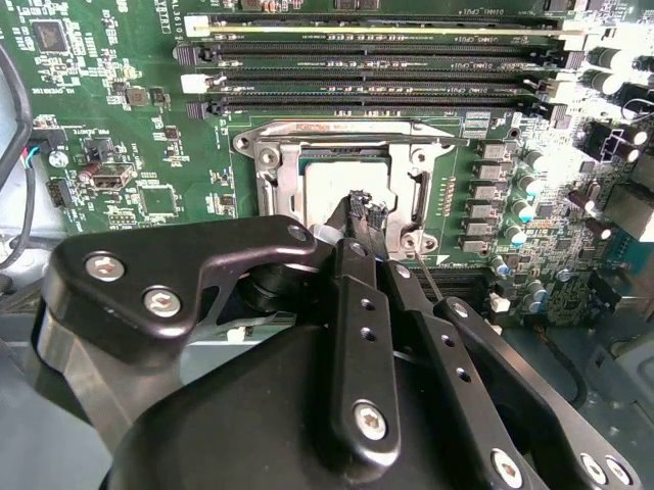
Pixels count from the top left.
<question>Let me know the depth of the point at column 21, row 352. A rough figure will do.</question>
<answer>Somewhere near 23 cm.</answer>
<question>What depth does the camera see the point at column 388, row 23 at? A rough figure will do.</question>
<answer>Somewhere near 16 cm.</answer>
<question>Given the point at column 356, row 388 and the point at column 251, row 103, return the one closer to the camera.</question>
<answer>It looks like the point at column 356, row 388 is nearer.</answer>
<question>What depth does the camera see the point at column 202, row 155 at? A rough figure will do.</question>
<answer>Looks like 19 cm.</answer>
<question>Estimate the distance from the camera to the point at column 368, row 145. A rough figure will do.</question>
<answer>18 cm or so.</answer>
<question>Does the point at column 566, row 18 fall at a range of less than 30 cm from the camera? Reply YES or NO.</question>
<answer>YES</answer>
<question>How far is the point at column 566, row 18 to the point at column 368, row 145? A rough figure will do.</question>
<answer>About 9 cm apart.</answer>
